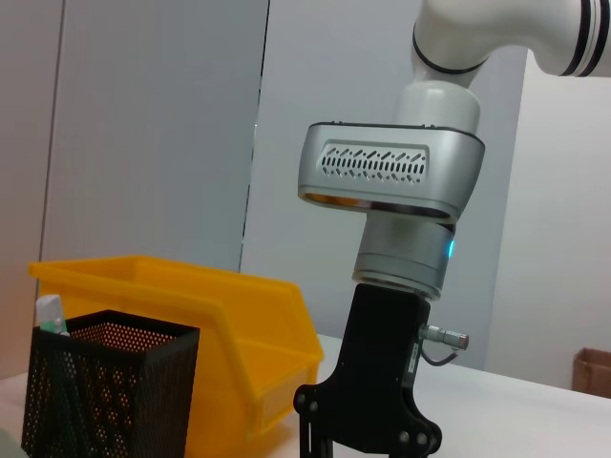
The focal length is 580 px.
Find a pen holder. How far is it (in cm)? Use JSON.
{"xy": [106, 391], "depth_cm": 31.9}
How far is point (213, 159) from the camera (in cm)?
83.4
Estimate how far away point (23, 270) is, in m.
0.553
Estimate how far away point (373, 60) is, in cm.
91.0
